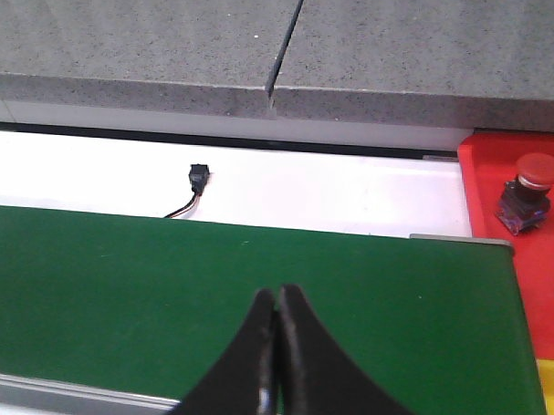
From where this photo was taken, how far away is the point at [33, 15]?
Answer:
approx. 626 millimetres
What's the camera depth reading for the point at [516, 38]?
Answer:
approx. 507 millimetres
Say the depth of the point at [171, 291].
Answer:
approx. 344 millimetres
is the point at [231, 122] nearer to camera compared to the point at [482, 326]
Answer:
no
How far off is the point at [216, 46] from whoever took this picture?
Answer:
approx. 536 millimetres
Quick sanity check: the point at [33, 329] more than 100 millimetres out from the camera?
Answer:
yes
